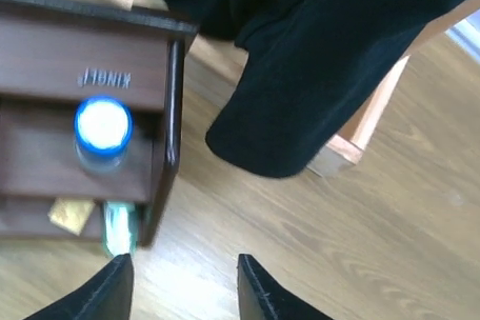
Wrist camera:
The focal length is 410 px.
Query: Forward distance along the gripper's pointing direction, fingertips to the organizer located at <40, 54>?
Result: 119 mm
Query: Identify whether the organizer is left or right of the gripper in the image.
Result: Left
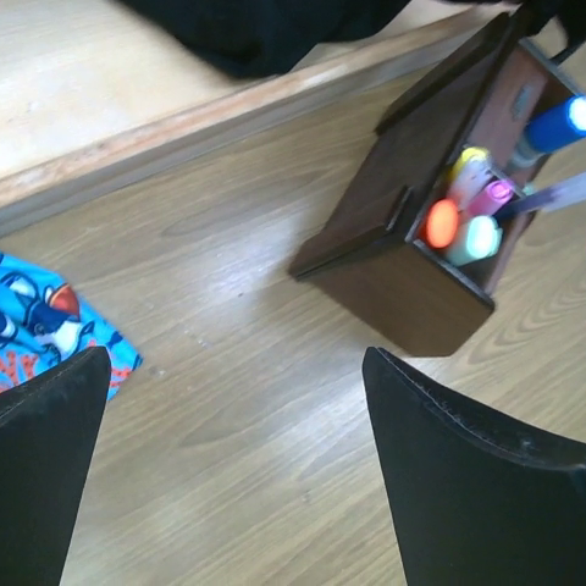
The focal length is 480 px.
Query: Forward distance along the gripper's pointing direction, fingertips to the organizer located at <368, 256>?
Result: 130 mm
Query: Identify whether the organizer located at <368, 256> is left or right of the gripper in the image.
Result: Right
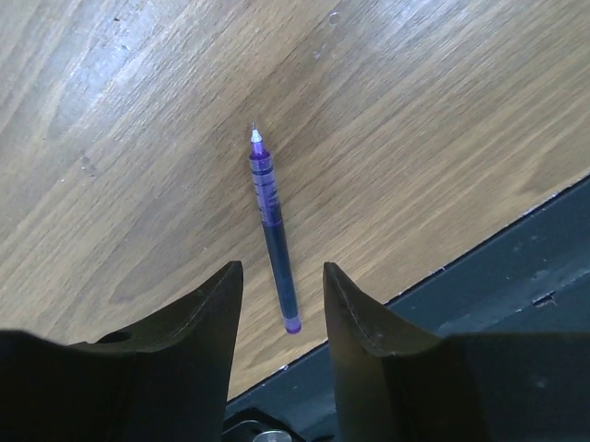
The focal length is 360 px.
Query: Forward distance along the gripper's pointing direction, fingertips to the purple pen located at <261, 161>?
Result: 34 mm
